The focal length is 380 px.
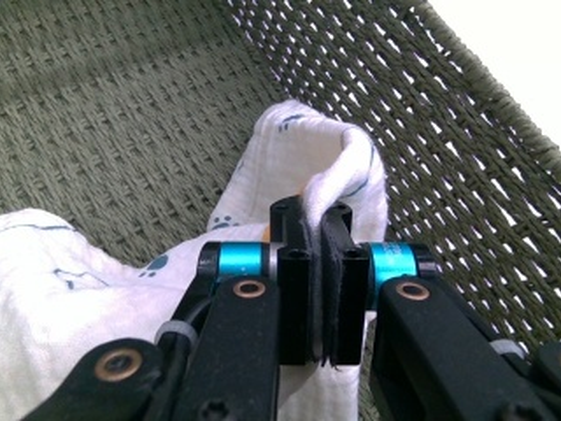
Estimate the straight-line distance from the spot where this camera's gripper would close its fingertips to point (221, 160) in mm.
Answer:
133

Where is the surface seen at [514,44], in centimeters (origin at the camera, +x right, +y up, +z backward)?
(23.1, 16.4, -38.0)

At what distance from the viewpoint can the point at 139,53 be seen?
24.7 cm

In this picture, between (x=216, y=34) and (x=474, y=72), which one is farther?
(x=216, y=34)

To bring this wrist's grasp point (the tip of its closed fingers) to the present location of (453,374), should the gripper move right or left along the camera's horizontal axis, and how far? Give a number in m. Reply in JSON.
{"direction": "right", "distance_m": 0.017}

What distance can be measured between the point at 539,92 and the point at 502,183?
0.26 m

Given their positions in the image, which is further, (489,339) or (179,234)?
(179,234)

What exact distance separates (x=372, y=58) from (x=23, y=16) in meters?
0.22

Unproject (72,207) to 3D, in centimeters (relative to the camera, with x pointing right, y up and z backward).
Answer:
(-11.1, 0.1, -19.9)

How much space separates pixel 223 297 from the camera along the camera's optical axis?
0.07 meters

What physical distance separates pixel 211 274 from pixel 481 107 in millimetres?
137

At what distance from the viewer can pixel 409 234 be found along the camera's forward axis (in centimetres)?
22.7

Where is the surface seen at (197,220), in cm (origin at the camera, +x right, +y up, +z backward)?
(-4.7, -0.5, -21.5)

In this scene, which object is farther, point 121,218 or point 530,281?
point 121,218

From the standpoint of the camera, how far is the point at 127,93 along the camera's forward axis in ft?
0.77

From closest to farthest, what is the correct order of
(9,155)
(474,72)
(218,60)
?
(474,72), (9,155), (218,60)

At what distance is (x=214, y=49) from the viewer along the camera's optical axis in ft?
0.87

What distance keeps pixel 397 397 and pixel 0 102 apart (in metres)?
0.25

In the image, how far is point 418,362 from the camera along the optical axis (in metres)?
0.06

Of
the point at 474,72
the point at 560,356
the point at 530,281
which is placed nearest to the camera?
the point at 560,356

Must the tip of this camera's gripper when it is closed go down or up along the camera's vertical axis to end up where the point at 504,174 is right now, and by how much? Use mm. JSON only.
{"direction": "up", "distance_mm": 23}

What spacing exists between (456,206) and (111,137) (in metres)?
0.19

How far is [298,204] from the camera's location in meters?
0.10

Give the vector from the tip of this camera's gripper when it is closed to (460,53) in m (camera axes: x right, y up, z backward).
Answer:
(0.066, 0.071, -0.041)

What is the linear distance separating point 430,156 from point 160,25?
200mm

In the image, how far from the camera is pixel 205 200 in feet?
0.73

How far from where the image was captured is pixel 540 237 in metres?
0.16
